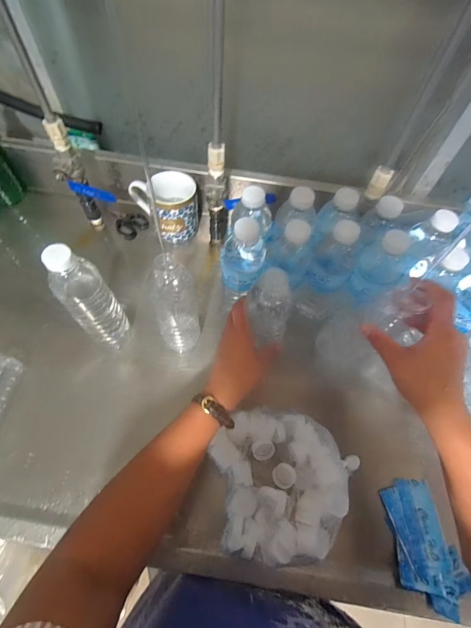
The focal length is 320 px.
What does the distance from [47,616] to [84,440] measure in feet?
0.80

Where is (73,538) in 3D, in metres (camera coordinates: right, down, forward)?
(-0.145, 0.201, 0.288)

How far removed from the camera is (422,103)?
20.91 inches

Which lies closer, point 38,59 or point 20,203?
point 38,59

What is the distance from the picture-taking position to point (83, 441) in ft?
1.57

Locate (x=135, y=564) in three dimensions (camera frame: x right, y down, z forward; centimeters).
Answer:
(-9.4, 23.5, 30.2)

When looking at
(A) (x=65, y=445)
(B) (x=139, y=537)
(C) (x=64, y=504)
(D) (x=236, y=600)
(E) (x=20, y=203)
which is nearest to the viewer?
(B) (x=139, y=537)

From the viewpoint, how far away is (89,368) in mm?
526

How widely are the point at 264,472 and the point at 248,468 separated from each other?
34 millimetres

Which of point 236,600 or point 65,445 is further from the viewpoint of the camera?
point 65,445

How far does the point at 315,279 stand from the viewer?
1.596 feet

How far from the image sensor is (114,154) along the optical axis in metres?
0.63

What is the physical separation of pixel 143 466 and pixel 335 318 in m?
0.33

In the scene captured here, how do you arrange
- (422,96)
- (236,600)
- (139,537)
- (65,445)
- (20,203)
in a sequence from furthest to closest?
(20,203) > (422,96) > (65,445) > (236,600) > (139,537)

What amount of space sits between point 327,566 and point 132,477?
28.3 cm

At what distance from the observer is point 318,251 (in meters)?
0.47

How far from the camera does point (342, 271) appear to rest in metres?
0.47

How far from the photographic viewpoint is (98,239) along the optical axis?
676mm

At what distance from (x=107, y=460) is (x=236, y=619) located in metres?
0.26

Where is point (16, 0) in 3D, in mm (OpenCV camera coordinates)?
(-334, -478, 491)

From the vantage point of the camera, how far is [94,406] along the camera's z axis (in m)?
0.50

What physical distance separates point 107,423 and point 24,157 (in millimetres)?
535

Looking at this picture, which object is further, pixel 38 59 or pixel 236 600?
pixel 38 59
